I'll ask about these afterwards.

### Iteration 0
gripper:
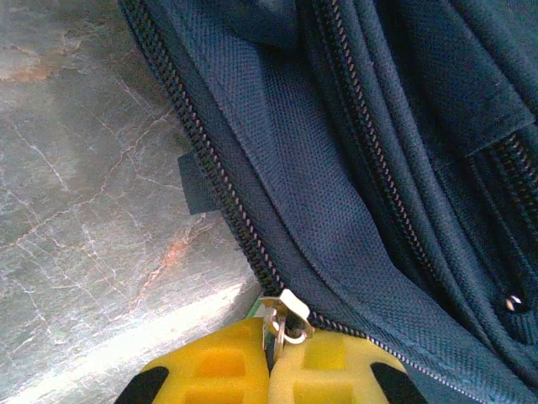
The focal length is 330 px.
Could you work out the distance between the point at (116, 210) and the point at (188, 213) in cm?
It's about 3.6 centimetres.
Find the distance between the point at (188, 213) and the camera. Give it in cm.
About 17.4 centimetres.
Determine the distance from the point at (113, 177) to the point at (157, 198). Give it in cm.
Best guess: 2.3 centimetres.

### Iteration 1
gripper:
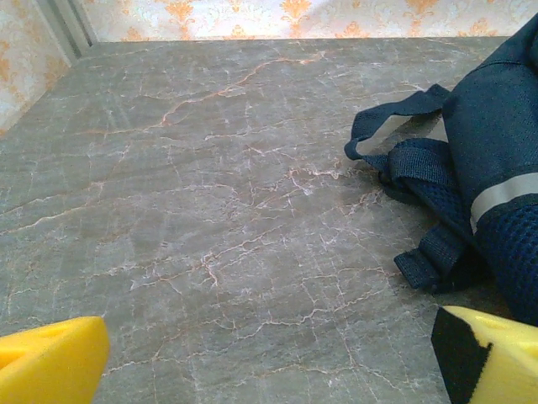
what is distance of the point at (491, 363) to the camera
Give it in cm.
The depth is 7.0 centimetres.
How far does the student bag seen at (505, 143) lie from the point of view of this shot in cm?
Roughly 15.1 centimetres from the viewpoint.
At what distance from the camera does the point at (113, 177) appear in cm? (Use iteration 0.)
Maybe 14.9 centimetres.
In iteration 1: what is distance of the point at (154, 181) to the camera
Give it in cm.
The depth is 24.5 centimetres.
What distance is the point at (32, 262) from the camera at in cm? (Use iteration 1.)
I'd estimate 20.7 centimetres.
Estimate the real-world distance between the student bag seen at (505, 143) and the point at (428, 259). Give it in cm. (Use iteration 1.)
They're about 6.5 centimetres apart.
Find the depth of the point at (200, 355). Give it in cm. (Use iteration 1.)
About 16.4 centimetres from the camera.
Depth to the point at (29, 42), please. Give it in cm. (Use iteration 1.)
Depth: 37.6 centimetres.
